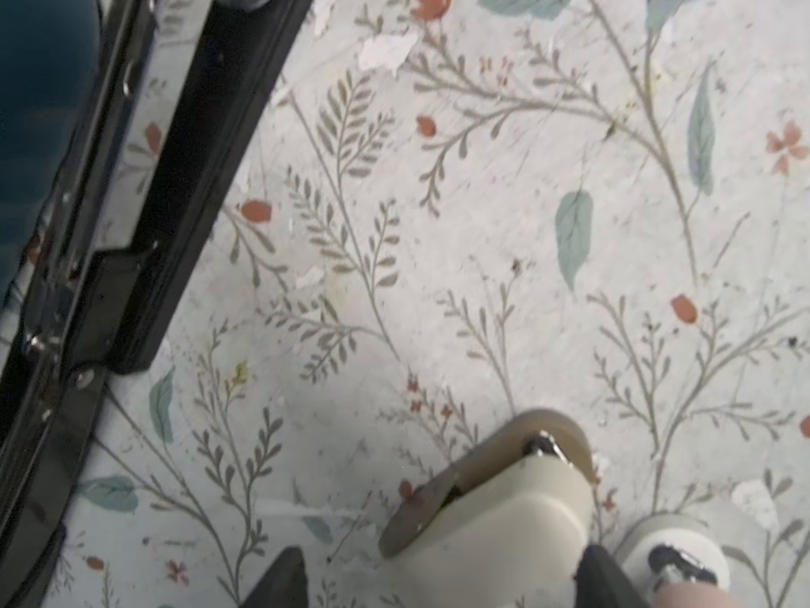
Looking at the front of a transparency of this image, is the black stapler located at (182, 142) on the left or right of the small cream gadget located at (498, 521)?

left

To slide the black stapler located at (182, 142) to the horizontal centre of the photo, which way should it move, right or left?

right

